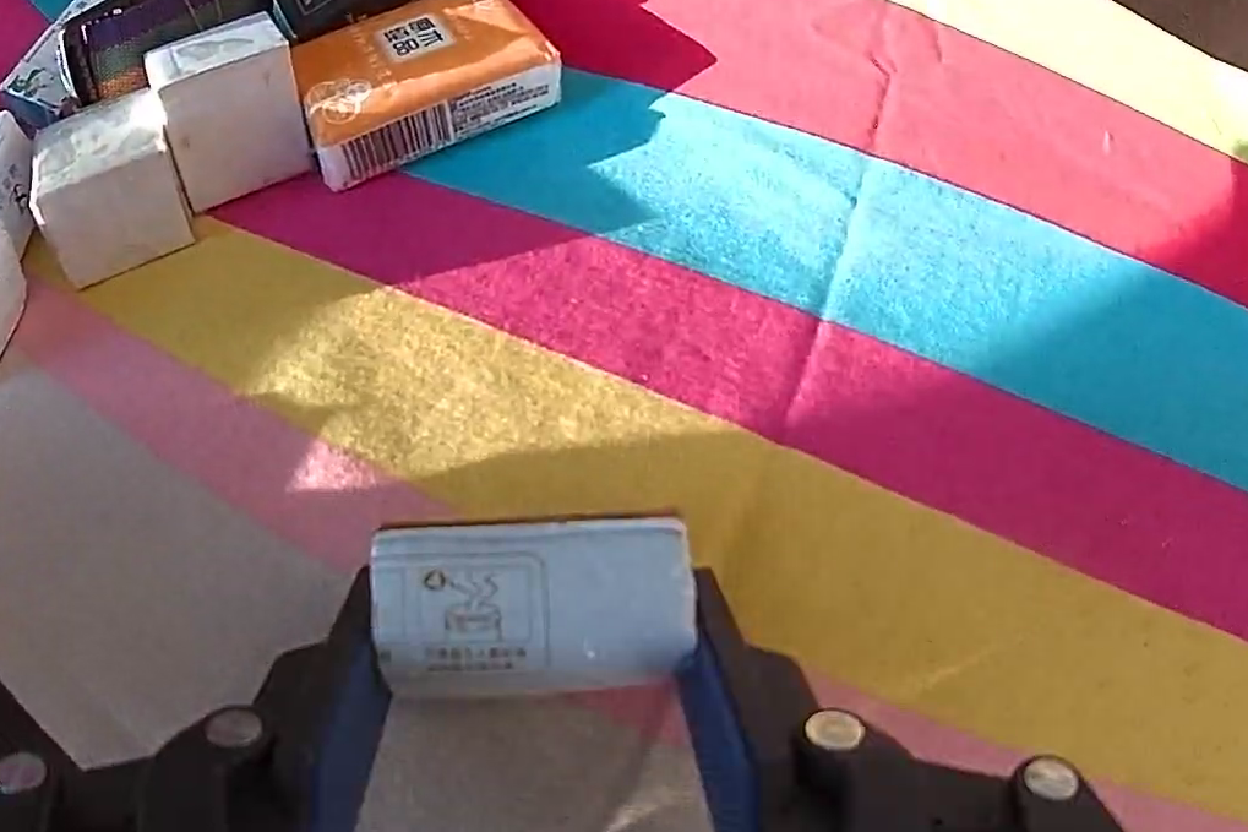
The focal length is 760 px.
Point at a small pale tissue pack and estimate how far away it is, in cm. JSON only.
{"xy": [527, 592], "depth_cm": 10.1}
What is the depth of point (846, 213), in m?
0.191
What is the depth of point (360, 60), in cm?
19.8
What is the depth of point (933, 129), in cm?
19.8
